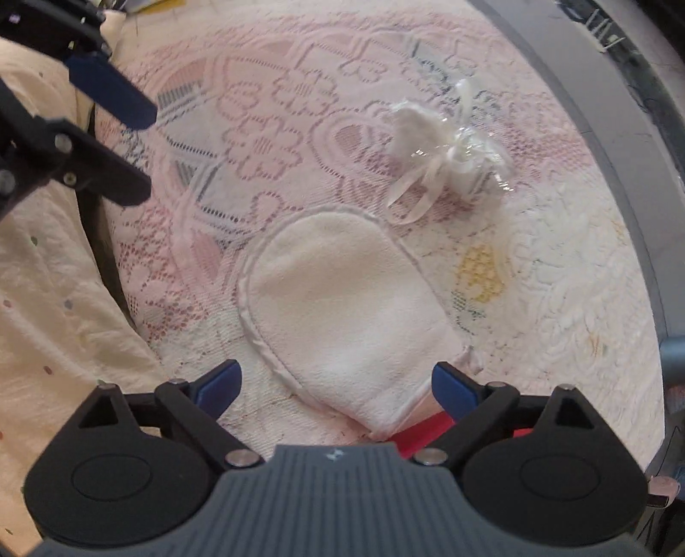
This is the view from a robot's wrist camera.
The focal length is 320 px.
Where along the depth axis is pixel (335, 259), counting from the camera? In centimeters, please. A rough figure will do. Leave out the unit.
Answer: 21
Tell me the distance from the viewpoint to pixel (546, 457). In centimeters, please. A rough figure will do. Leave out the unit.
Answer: 5
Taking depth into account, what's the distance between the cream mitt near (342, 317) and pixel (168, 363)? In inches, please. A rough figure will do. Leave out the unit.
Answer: 5
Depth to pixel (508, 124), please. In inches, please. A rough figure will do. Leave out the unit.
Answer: 11
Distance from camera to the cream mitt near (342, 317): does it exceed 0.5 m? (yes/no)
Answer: no
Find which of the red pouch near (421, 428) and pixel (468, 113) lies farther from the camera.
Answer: pixel (468, 113)
